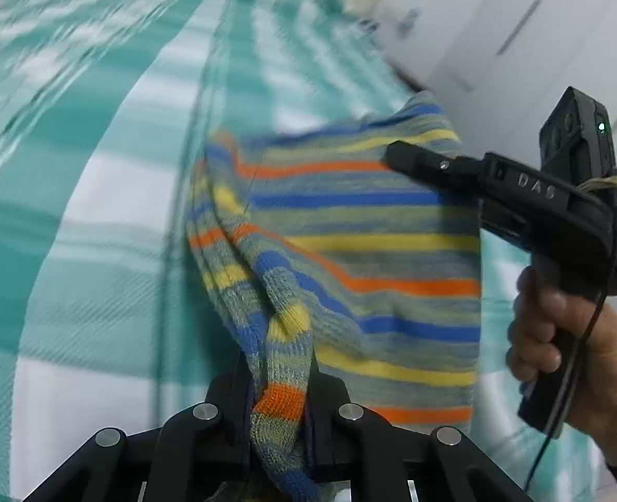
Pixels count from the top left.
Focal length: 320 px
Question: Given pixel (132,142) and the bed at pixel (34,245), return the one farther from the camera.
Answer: Pixel (132,142).

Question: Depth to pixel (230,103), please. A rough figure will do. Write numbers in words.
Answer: Thirty-three centimetres.

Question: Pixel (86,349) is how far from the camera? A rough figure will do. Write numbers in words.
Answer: Thirteen centimetres.

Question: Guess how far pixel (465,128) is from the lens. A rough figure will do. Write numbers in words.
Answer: One hundred fifty-four centimetres.

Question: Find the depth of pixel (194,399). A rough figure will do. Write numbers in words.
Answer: Fourteen centimetres.

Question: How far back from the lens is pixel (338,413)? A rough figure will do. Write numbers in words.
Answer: Seven centimetres.

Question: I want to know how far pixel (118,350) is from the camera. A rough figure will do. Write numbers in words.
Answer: Thirteen centimetres.

